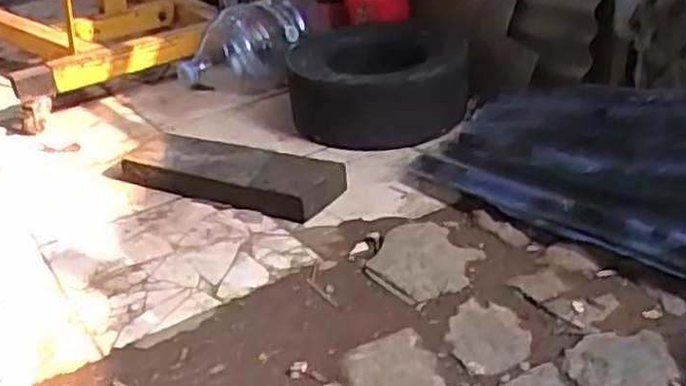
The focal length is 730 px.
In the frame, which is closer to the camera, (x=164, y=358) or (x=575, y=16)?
(x=164, y=358)

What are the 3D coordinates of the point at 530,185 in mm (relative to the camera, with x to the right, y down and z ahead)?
(347, -14, 1349)

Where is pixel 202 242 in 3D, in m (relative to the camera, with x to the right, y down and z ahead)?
(-0.271, 0.096, 1.404)

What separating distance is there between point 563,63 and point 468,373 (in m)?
0.799

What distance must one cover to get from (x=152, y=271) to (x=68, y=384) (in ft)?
1.003

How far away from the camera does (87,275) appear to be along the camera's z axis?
4.365 feet

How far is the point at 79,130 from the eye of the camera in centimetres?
192.1

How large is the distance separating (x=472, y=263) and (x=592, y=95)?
0.448 meters

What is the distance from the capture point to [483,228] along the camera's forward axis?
1.298 m

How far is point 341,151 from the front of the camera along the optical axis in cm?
163.5

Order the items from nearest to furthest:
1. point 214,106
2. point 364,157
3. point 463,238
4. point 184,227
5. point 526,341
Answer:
point 526,341 → point 463,238 → point 184,227 → point 364,157 → point 214,106

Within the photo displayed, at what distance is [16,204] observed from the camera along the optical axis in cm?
167.4

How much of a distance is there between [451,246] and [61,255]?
2.404 ft

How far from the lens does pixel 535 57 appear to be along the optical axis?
4.979 feet

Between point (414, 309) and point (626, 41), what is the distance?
2.360 feet

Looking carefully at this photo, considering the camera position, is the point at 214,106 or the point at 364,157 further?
the point at 214,106

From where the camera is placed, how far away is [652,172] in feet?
4.036

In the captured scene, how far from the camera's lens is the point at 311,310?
1183mm

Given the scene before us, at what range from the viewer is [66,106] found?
2.144m

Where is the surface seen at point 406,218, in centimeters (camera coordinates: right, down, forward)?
(12.1, 4.8, 138.6)

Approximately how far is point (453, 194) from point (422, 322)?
38.7 cm

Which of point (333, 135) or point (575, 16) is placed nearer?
point (575, 16)

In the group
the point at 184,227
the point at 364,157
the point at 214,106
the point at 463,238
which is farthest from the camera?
the point at 214,106
